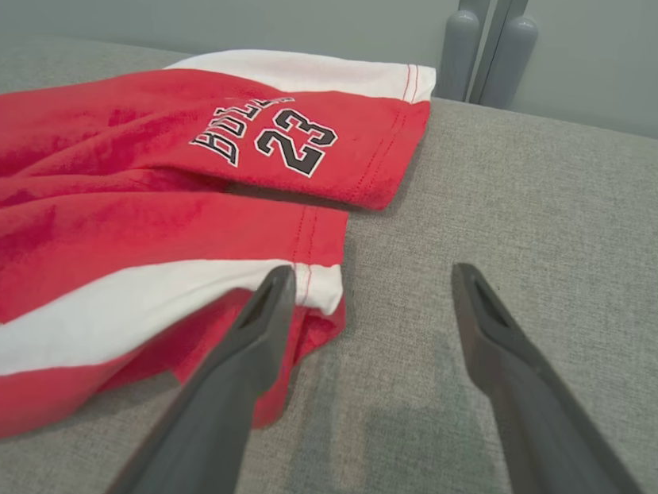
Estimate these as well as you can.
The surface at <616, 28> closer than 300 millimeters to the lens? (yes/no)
no
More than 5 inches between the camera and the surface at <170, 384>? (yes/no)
yes
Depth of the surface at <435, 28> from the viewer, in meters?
The surface at <435, 28> sits about 0.486 meters away.
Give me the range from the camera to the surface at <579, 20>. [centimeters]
Depth: 41.8 centimeters.
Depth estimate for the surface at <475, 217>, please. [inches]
Depth: 7.9 inches.
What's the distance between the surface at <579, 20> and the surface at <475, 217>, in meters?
Close to 0.387 meters.
